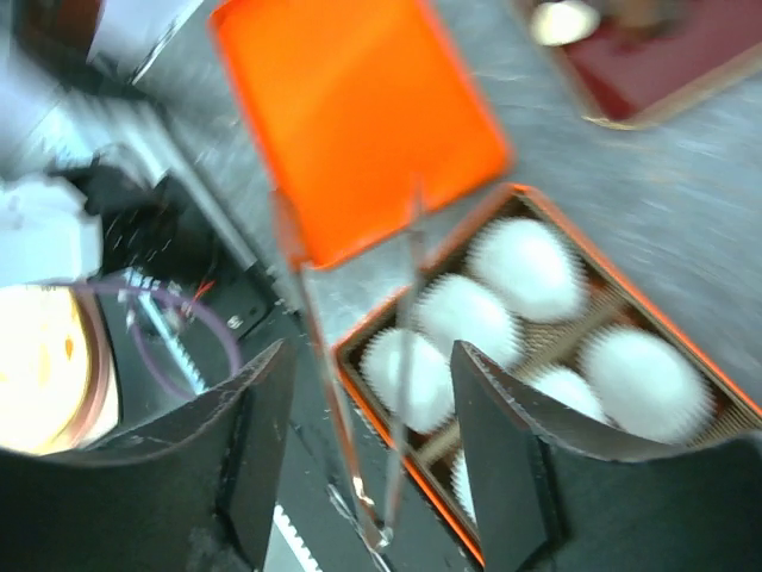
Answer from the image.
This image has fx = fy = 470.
Looking at this image, if the gripper moves 0.19m forward, will the fingertips travel beyond the orange lid? Answer yes or no.
no

Which way must the orange lid move to reach the small dark-red tray located at column 631, row 86, left or right?
right

